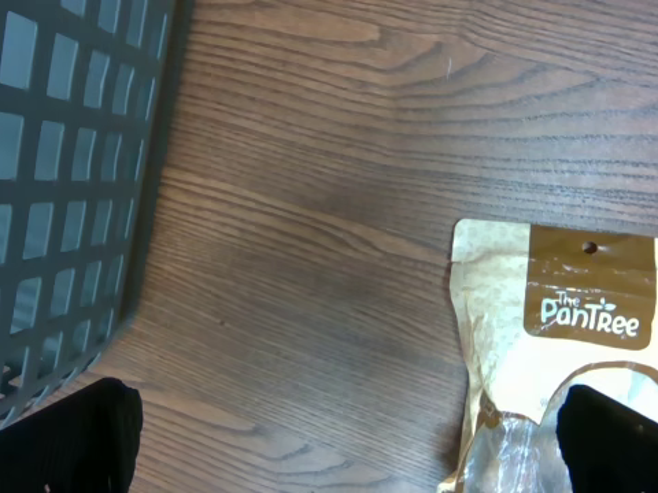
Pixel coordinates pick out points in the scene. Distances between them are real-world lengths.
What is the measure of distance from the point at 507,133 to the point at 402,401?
0.186 m

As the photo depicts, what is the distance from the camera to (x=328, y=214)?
0.973 feet

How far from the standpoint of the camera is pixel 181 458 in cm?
34.4

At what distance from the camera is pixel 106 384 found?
90mm

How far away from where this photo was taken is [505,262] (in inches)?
10.15

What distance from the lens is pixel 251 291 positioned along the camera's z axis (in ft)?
1.033

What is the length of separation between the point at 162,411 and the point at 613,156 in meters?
0.356

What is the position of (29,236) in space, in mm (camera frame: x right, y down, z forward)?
(-132, -5, 200)

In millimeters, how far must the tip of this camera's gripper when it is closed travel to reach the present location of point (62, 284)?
194

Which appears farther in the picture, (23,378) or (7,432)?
(23,378)

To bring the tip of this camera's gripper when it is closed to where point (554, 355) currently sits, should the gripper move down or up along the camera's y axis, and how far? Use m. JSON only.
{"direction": "down", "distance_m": 0.027}

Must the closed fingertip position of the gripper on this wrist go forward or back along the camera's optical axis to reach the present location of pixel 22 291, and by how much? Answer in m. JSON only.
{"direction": "forward", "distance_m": 0.109}

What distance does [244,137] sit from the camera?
304 millimetres

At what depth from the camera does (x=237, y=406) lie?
1.074 feet

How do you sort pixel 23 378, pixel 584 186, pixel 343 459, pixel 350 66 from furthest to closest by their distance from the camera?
pixel 343 459, pixel 350 66, pixel 584 186, pixel 23 378

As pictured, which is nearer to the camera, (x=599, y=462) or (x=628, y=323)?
(x=599, y=462)

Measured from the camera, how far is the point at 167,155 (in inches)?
12.55

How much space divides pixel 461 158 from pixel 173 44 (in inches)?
7.88

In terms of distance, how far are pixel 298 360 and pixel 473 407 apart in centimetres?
12.0

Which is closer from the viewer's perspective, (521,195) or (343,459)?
(521,195)

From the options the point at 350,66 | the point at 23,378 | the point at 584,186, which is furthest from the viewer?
the point at 350,66

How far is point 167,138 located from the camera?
317mm

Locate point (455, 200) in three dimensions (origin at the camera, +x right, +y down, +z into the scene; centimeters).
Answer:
(8.0, -2.9, 27.7)

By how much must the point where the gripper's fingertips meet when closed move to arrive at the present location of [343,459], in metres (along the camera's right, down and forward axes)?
(0.008, 0.117, 0.218)

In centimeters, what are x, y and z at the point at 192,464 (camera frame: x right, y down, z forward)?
(-10.4, 16.7, 34.2)

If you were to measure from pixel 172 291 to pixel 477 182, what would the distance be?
0.226m

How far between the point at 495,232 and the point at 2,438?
0.251 meters
